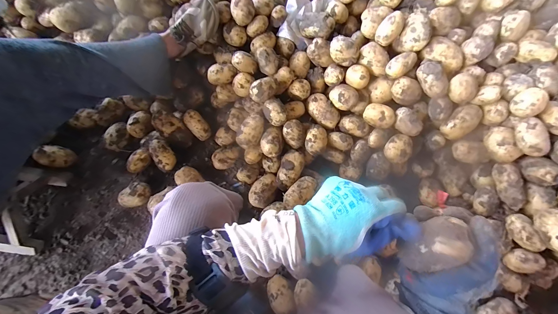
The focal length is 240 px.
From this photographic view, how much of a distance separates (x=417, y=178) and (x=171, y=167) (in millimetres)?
819

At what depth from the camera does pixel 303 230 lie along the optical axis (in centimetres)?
27.9

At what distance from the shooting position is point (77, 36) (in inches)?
40.01

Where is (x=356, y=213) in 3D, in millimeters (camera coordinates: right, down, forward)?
(87, 63, 270)

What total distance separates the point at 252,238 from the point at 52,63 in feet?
2.060

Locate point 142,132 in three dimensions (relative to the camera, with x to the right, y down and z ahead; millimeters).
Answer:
(-481, -85, 848)

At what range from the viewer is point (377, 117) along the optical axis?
71.0 centimetres

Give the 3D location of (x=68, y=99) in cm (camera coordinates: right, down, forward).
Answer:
(-51.7, -14.1, 59.1)

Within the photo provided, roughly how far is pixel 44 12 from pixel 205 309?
4.939ft

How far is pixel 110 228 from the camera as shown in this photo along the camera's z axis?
2.518 ft

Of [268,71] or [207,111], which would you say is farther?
[207,111]

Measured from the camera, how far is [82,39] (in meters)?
1.019

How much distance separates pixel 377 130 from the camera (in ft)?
2.443

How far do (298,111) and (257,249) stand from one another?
1.905 feet

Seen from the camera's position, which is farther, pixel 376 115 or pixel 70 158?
pixel 70 158

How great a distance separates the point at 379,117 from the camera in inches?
27.92

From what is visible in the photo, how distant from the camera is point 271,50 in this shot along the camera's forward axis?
74.6cm

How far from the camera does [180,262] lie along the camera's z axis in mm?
259

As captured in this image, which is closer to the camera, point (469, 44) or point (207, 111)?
point (469, 44)

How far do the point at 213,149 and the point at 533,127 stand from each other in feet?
2.960

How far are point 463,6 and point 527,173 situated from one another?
51.1 cm
